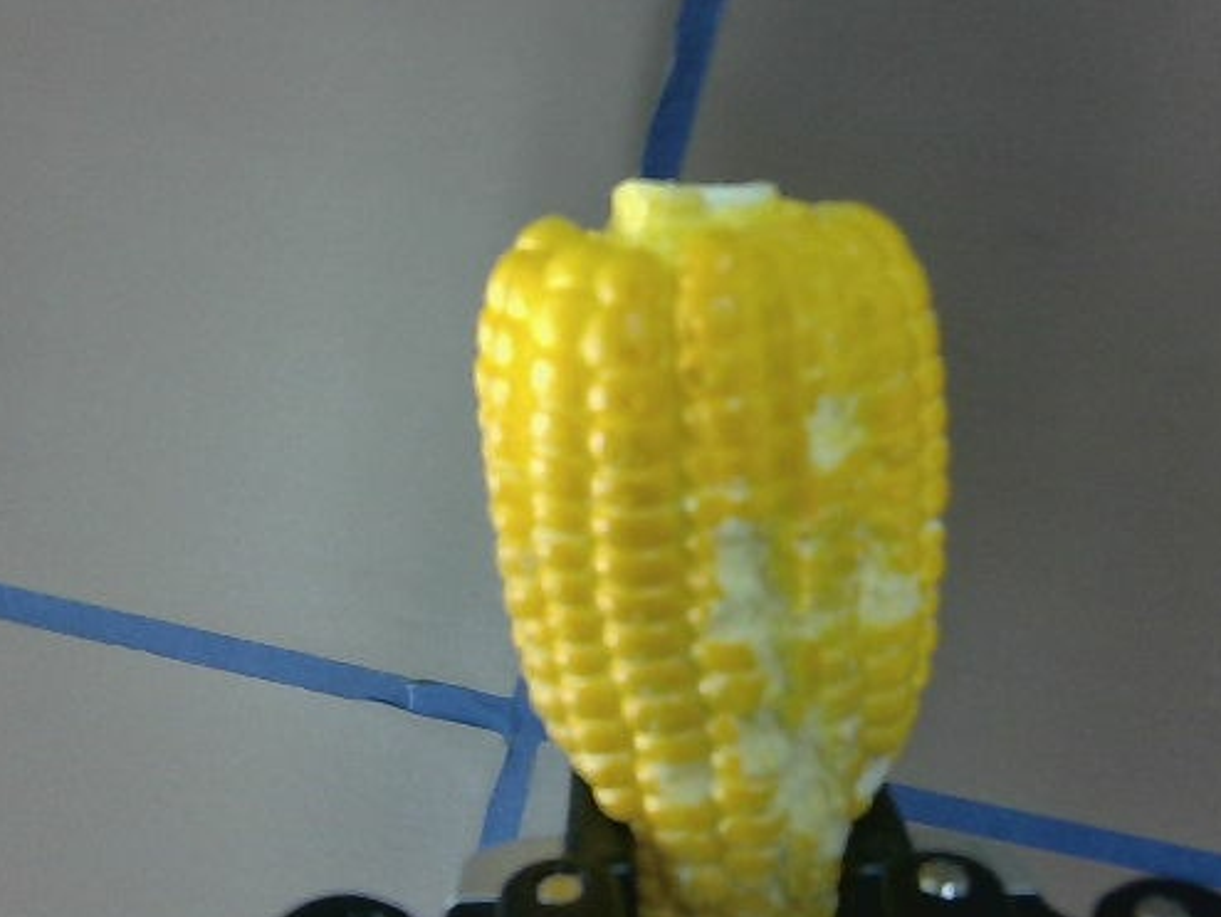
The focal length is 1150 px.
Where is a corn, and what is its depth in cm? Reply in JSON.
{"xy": [710, 374], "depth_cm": 10.5}
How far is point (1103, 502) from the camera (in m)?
0.293
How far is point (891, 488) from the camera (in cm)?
11.3
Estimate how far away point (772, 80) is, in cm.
27.7
